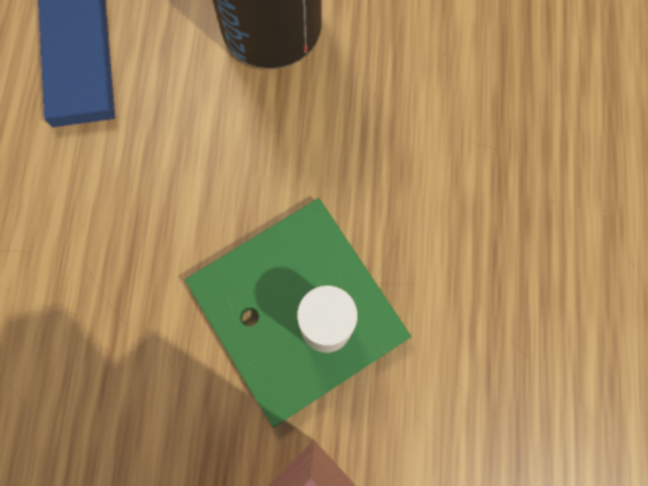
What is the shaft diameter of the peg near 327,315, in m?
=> 0.023
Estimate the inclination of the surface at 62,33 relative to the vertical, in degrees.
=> 90
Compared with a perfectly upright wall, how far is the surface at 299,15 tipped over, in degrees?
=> 0
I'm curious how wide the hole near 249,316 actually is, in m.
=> 0.009
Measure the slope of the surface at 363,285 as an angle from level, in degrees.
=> 0
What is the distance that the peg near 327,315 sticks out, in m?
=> 0.042
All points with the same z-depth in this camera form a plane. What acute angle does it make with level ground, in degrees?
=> 14
